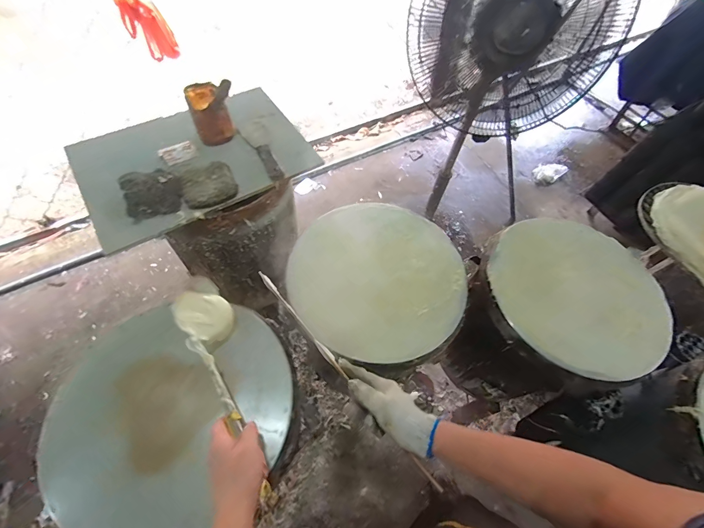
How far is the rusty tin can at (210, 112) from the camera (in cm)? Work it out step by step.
Opposite edges: (206, 82), (215, 145)
Real size ≈ 14.6 cm
Size in the image = √((215 − 206)² + (145 − 82)²) = 64 px
Focal length ≈ 320 px
Distance from the camera = focal length × real size ÷ size in the image = 320 × 14.6 ÷ 64 = 73.0 cm
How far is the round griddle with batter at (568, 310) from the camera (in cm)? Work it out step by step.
Opposite edges: (495, 300), (667, 300)
Real size ≈ 38.0 cm
Size in the image = 667 − 495 = 172 px
Distance from the camera = focal length × real size ÷ size in the image = 320 × 38.0 ÷ 172 = 70.7 cm
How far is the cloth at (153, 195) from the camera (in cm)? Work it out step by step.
Opposite edges: (124, 200), (181, 185)
Real size ≈ 12.1 cm
Size in the image = √((181 − 124)² + (200 − 185)²) = 59 px
Distance from the camera = focal length × real size ÷ size in the image = 320 × 12.1 ÷ 59 = 65.6 cm
